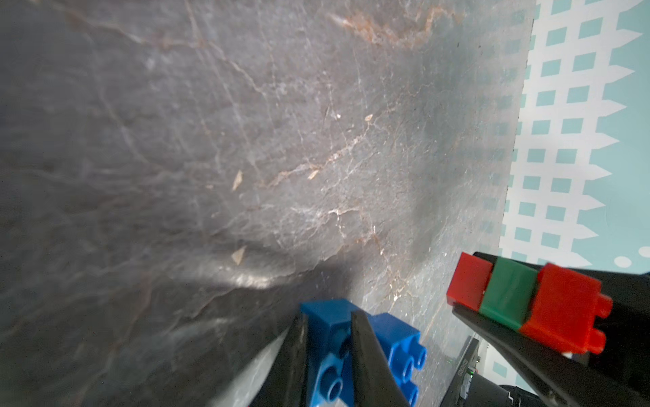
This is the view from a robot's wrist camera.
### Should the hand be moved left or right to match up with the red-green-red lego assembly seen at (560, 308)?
right

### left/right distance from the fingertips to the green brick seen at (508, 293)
right: 106 millimetres

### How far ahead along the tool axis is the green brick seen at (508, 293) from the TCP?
about 32 millimetres

